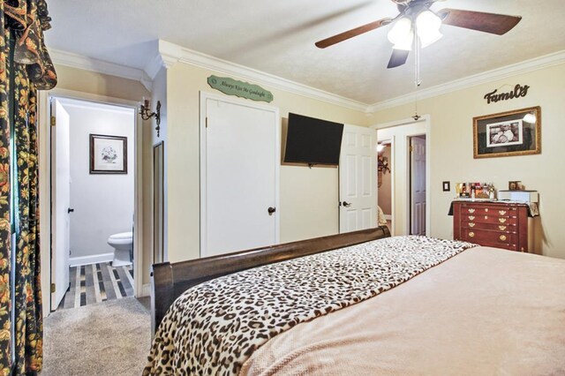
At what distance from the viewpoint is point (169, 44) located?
7.97ft

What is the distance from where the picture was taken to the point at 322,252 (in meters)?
1.84

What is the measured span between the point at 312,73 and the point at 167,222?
214 centimetres

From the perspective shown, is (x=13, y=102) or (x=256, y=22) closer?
(x=13, y=102)

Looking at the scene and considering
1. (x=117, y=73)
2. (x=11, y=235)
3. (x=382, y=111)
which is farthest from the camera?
(x=382, y=111)

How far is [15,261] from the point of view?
152 cm

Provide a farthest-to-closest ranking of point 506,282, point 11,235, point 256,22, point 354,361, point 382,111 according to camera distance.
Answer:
1. point 382,111
2. point 256,22
3. point 11,235
4. point 506,282
5. point 354,361

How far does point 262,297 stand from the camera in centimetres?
104

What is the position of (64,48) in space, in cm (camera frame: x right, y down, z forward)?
(-195, -124, 252)

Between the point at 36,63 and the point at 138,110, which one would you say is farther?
the point at 138,110

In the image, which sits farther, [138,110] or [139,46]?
[138,110]

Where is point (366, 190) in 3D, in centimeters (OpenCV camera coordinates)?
(123, 3, 412)

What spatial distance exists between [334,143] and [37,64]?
293 cm

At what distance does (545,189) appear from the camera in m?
2.79

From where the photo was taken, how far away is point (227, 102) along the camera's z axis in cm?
284

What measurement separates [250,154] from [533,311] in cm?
248

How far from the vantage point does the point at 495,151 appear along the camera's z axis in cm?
310

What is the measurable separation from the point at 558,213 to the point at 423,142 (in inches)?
122

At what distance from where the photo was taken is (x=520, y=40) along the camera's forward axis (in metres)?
2.40

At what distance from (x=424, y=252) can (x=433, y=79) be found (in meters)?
2.41

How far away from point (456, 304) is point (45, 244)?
3.23 metres

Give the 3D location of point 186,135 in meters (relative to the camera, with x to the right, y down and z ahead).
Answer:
(-0.88, -0.48, 2.59)

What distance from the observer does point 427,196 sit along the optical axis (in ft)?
12.0
